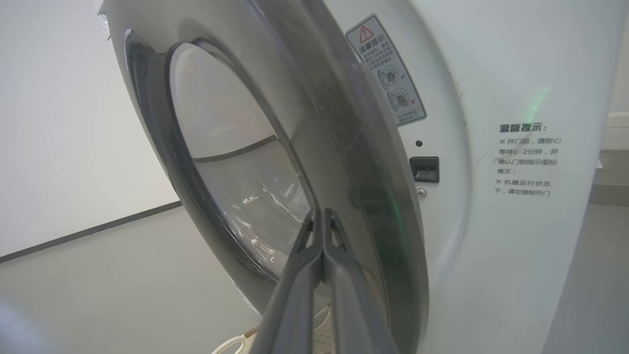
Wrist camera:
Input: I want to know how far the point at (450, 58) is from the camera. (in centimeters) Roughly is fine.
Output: about 12 cm
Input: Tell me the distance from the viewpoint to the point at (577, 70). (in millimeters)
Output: about 95 mm
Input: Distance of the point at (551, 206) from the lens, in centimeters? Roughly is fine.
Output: about 12 cm
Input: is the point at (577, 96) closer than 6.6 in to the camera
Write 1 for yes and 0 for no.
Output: 1
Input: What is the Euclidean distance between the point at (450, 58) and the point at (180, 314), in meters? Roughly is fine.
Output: about 0.86 m
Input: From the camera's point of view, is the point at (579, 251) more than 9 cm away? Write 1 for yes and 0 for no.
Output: 1
